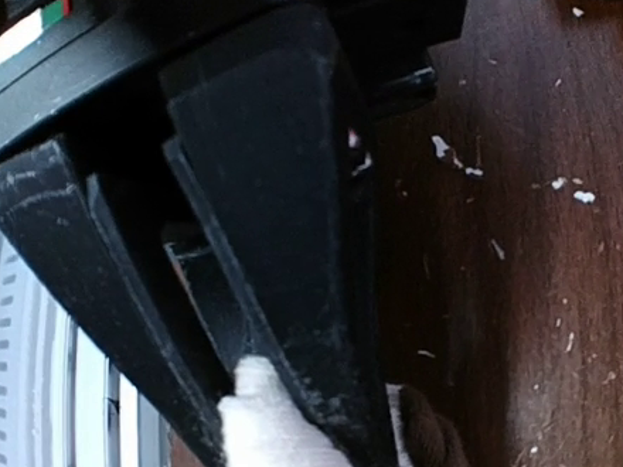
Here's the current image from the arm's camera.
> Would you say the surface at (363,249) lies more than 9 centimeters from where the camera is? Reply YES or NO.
NO
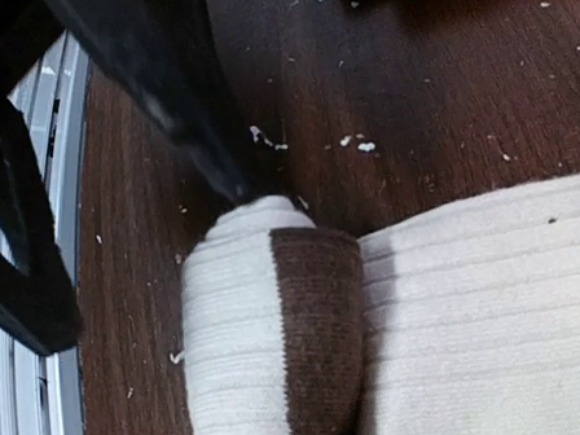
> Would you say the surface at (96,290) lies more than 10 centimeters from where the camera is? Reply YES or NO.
YES
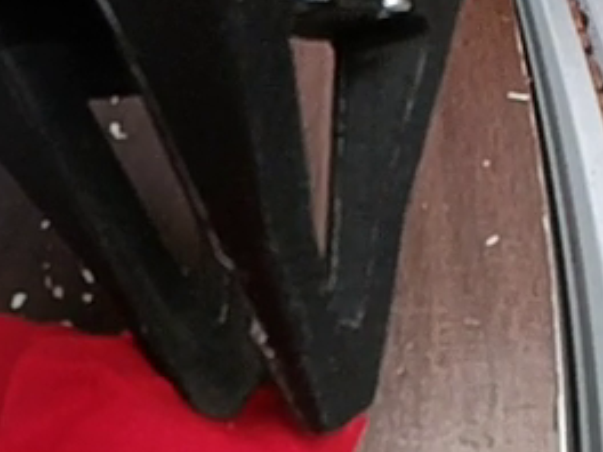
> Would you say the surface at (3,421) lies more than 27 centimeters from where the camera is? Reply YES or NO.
NO
